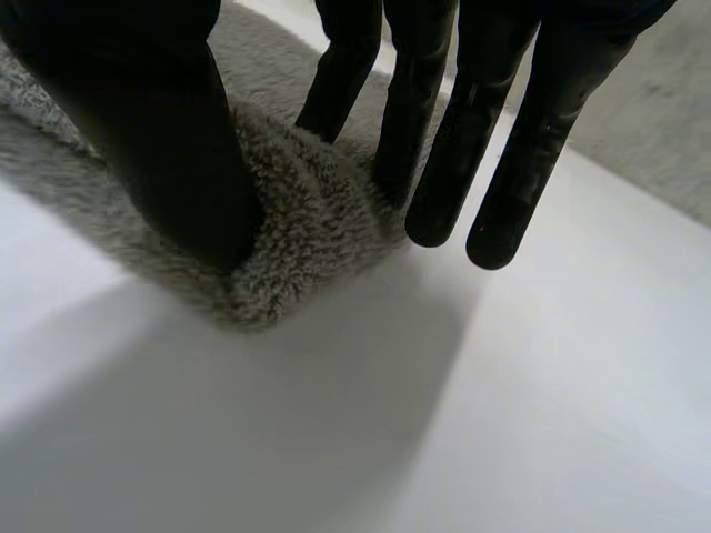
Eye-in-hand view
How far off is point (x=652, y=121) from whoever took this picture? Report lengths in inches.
21.8 inches
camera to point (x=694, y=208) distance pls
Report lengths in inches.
22.5 inches
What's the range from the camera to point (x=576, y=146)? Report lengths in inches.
23.7 inches
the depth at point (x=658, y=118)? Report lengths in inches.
21.7 inches
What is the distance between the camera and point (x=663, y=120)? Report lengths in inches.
21.6 inches
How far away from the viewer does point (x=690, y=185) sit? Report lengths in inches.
22.2 inches
